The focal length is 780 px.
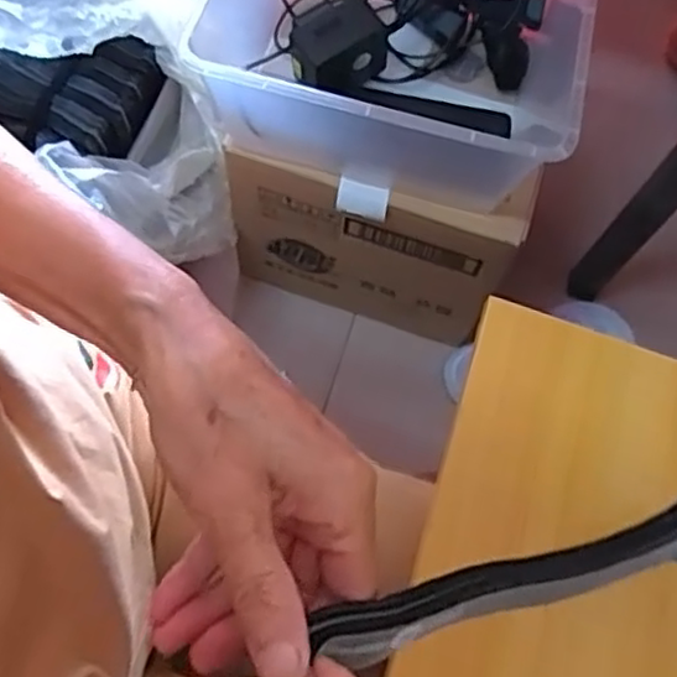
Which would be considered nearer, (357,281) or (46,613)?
(46,613)

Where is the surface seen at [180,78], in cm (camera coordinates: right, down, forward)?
(-16.0, -26.5, 75.0)

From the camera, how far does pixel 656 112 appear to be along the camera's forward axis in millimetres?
1049

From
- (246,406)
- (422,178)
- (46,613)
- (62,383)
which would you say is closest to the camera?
(246,406)

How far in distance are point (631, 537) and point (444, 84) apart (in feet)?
1.647

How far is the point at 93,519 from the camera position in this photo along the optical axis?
14.22 inches

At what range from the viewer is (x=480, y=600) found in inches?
11.70

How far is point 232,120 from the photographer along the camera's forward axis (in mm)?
635

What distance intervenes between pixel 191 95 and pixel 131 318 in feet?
1.824

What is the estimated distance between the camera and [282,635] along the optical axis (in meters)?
0.252

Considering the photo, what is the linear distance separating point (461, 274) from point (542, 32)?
0.251 metres

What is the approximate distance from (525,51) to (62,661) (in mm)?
649

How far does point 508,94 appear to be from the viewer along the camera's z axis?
2.322 feet

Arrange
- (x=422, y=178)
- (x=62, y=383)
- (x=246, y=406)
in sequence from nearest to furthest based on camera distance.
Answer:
1. (x=246, y=406)
2. (x=62, y=383)
3. (x=422, y=178)

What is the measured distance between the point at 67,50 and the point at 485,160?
420 mm

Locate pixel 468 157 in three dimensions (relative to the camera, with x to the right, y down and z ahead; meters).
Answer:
(0.098, -0.139, 0.570)

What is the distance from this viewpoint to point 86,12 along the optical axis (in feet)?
2.195

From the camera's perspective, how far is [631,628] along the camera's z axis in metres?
0.370

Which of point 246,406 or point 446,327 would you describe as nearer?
point 246,406

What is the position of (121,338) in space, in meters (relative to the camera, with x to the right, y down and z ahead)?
(-0.076, -0.003, 0.281)

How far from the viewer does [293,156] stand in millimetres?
666

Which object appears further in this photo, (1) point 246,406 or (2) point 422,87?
(2) point 422,87

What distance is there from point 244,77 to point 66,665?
372 millimetres
